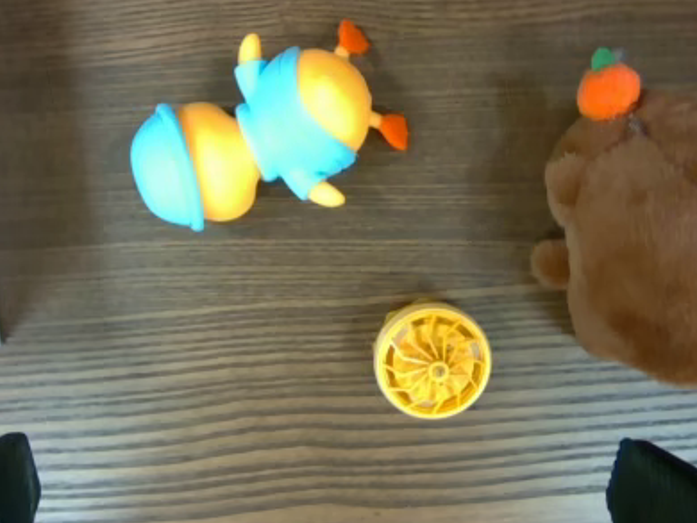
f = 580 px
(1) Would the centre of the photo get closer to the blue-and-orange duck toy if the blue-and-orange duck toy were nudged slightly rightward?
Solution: yes
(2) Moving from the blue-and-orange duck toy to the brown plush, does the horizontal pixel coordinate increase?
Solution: yes
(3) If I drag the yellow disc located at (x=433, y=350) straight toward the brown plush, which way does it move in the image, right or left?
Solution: right
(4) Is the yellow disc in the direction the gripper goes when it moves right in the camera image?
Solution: yes
